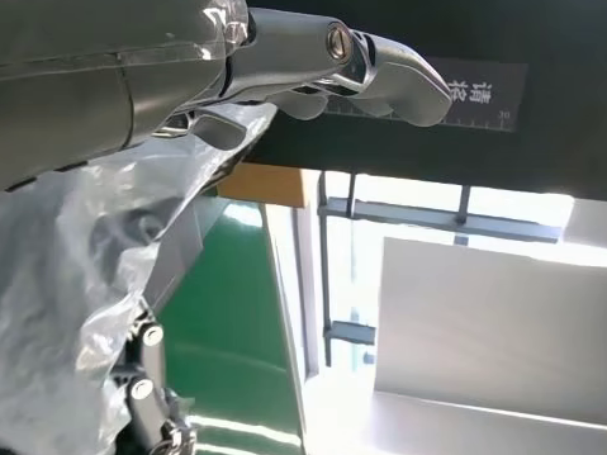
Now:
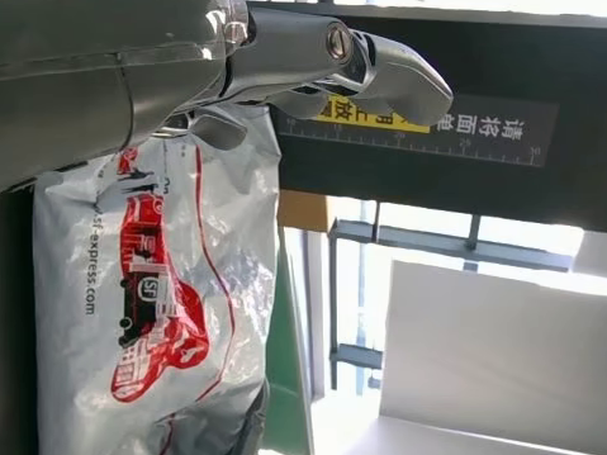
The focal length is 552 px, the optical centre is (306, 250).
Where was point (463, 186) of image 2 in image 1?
[435, 154]
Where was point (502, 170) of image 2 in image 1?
[476, 136]
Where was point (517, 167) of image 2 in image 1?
[491, 133]
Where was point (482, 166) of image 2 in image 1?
[455, 133]
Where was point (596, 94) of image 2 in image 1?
[568, 54]
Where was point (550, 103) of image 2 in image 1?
[522, 65]
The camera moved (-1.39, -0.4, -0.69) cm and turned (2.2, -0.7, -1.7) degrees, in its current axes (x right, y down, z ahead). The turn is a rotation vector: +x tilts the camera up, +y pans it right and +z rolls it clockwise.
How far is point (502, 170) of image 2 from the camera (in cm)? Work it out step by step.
Same point in image 1: (476, 136)
Lens distortion: small
Without the rotation = (476, 136) rotated by (-2.2, 0.7, 1.7) degrees = (485, 163)
Parallax in x = 485 − 502 = -17 px
Pixels from centre = 485 − 306 = 179 px
Depth = (focal length × move right − pixels from centre × move ahead) ÷ parallax = (552 × (-1.39) − 179 × (-0.69)) ÷ (-17) = (-767.28 − (-123.51)) ÷ (-17) = -643.77 ÷ (-17) = 37.9 cm
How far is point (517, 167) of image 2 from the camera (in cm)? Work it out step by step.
Same point in image 1: (491, 133)
Lens distortion: small
Without the rotation = (491, 133) rotated by (-2.2, 0.7, 1.7) degrees = (500, 160)
Parallax in x = 500 − 517 = -17 px
Pixels from centre = 500 − 306 = 194 px
Depth = (focal length × move right − pixels from centre × move ahead) ÷ parallax = (552 × (-1.39) − 194 × (-0.69)) ÷ (-17) = (-767.28 − (-133.86)) ÷ (-17) = -633.42 ÷ (-17) = 37.3 cm
